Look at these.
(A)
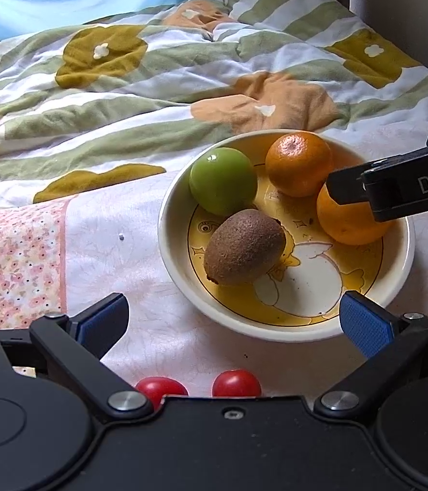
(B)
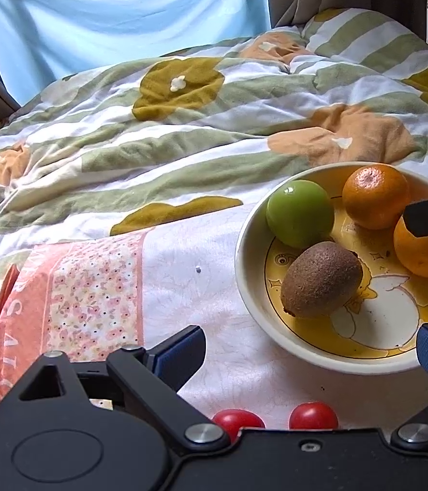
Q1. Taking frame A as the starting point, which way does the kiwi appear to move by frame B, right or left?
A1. Right.

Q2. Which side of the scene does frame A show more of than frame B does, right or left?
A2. Right.

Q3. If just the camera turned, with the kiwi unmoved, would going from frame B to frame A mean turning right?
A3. Yes.

